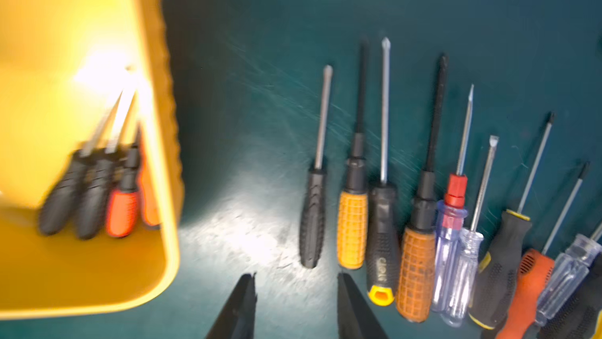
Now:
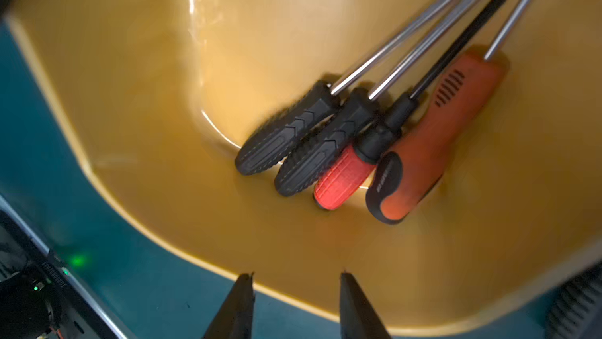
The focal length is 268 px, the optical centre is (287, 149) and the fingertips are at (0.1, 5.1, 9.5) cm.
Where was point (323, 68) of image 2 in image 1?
[75, 138]
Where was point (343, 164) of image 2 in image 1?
[114, 200]
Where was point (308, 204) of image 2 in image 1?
[105, 238]
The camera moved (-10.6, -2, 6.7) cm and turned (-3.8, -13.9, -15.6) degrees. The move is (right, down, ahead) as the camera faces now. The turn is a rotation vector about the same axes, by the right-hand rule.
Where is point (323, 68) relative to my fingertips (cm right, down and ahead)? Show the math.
In image 1: (75, 138)
Lens distortion: small
With the camera's turn undone = (75, 138) rotated by (3.8, 13.9, 15.6) degrees = (174, 82)
Disparity in x = 174 - 323 = -149 px
Pixels from centre = 174 - 287 = -113 px
Depth = (focal length · move right - pixels from centre · move ahead) / disparity = (268 · (-10.6) - (-113) · 6.7) / (-149) = (-2840.8 - (-757.1)) / (-149) = -2083.7 / (-149) = 14.0 cm
Right of the camera ≈ 1.9 cm
Down from the camera ≈ -3.9 cm
From the fingertips = (right, down, depth) - fingertips = (1.9, -3.9, 14.0) - (0.1, 5.1, 9.5) = (1.8, -9.0, 4.5) cm
Would the fingertips close on that exact spot? no
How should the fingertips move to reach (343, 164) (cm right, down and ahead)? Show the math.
In image 1: (114, 200)
Lens distortion: small
With the camera's turn undone = (114, 200) rotated by (3.8, 13.9, 15.6) degrees = (191, 143)
Disparity in x = 191 - 343 = -152 px
Pixels from centre = 191 - 287 = -96 px
Depth = (focal length · move right - pixels from centre · move ahead) / disparity = (268 · (-10.6) - (-96) · 6.7) / (-152) = (-2840.8 - (-643.2)) / (-152) = -2197.6 / (-152) = 14.5 cm
Right of the camera = (x - centre x) · depth / focal length = (343 - 287) · 14.5 / 268 = 3.0 cm
Down from the camera = (y - centre y) · depth / focal length = (164 - 149) · 14.5 / 268 = 0.8 cm
From the fingertips = (right, down, depth) - fingertips = (3.0, 0.8, 14.5) - (0.1, 5.1, 9.5) = (2.9, -4.3, 5.0) cm
Would the fingertips close on that exact spot? no
